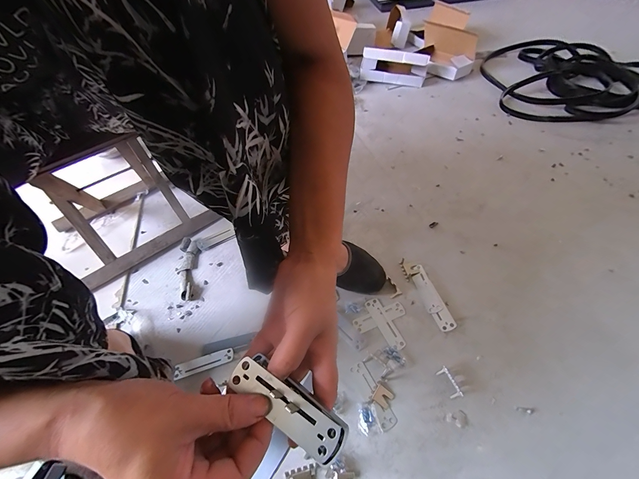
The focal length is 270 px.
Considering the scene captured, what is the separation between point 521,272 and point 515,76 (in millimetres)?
986

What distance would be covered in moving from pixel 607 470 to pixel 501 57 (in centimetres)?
134.1

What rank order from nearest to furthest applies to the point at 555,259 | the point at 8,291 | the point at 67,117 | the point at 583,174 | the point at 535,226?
the point at 8,291
the point at 67,117
the point at 555,259
the point at 535,226
the point at 583,174

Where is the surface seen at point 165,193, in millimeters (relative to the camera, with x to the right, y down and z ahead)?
(-333, -98, 590)

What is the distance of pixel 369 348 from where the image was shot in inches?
17.92

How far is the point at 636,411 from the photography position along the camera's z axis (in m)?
0.381

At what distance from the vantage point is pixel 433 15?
1.191 metres

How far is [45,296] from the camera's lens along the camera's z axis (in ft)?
0.747

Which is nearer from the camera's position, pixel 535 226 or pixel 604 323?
pixel 604 323

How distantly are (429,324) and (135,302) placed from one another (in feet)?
1.824

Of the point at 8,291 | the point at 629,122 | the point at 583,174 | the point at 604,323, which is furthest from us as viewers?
the point at 629,122

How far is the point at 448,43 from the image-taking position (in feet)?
3.247

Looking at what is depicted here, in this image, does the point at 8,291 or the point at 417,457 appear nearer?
the point at 8,291

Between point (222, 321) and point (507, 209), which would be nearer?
point (222, 321)

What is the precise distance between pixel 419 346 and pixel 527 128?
73.9cm

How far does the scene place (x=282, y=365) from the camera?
21.5 centimetres

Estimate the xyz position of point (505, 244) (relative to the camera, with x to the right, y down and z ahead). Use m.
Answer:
(0.380, 0.012, 0.561)

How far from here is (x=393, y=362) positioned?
43.6cm

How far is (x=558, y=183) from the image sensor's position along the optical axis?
26.30 inches

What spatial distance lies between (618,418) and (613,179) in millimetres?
558

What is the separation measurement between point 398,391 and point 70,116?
59.8 centimetres

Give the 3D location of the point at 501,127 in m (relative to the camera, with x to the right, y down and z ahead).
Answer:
(0.530, -0.326, 0.801)

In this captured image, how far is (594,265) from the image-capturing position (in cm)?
52.4
